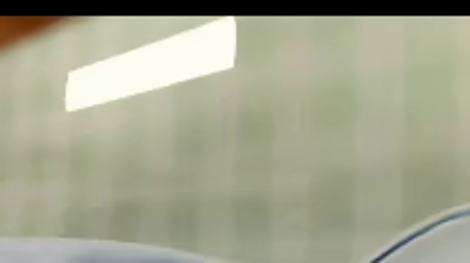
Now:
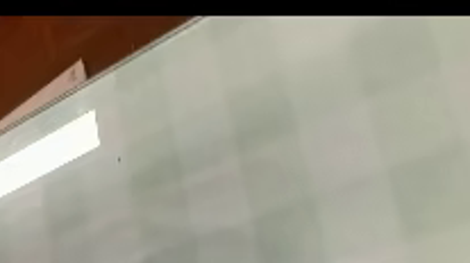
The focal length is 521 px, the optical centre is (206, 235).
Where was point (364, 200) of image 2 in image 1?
out of view
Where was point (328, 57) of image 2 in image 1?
out of view
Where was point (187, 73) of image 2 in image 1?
out of view
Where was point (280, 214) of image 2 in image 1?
out of view
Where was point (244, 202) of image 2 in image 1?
out of view
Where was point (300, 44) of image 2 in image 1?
out of view
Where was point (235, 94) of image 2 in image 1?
out of view
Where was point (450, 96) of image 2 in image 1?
out of view
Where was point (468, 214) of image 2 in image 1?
out of view
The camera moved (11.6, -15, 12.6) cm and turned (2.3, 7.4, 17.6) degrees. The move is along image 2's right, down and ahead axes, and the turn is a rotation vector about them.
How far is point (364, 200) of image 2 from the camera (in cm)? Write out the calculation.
In image 1: out of view, so can't triangulate
Depth ~ 27.3 cm
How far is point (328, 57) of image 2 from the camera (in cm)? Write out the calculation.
In image 1: out of view, so can't triangulate
Depth ~ 29.5 cm
